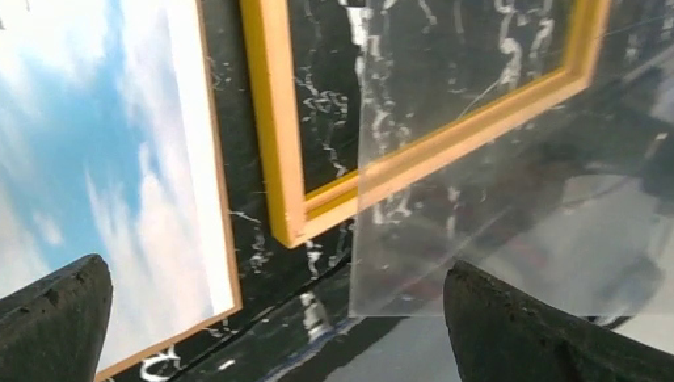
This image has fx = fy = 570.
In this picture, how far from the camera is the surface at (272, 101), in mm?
Roughly 311 mm.

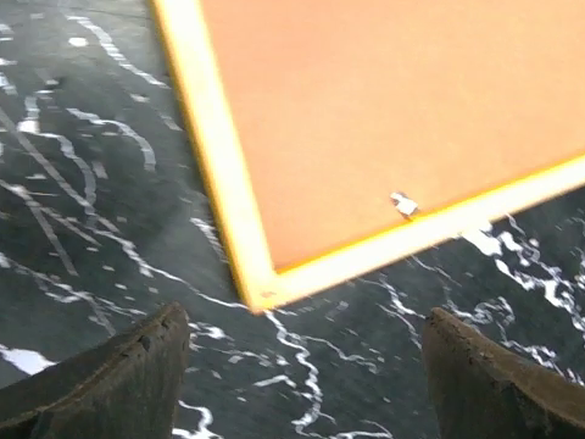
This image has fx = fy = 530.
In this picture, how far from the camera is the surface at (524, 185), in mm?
Roughly 292 mm.

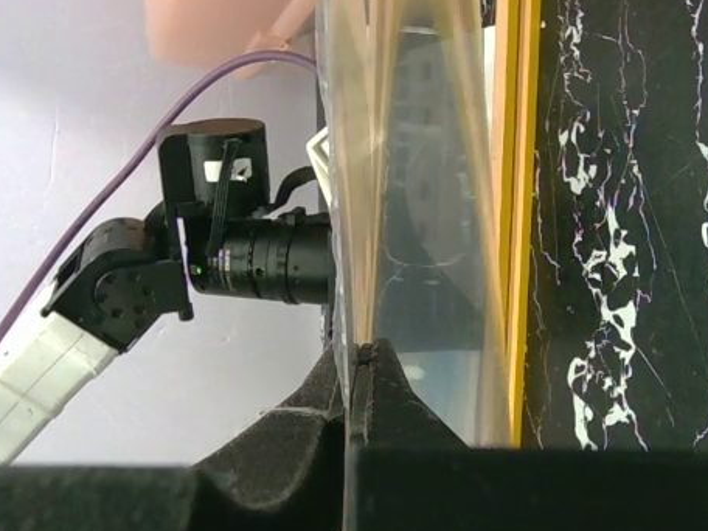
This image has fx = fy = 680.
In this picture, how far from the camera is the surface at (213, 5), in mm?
Roughly 539 mm.

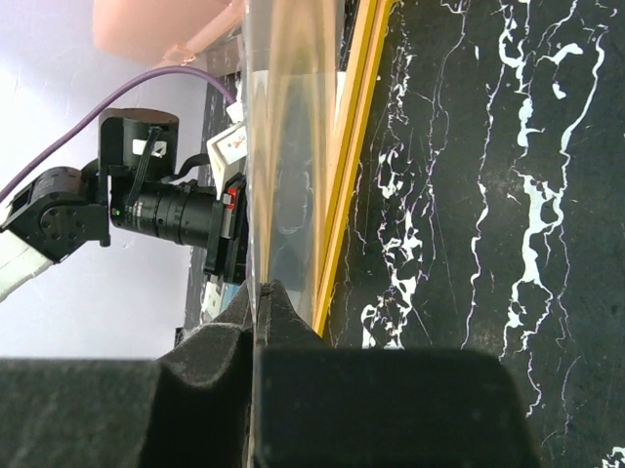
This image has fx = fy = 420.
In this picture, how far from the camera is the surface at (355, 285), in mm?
Roughly 388 mm.

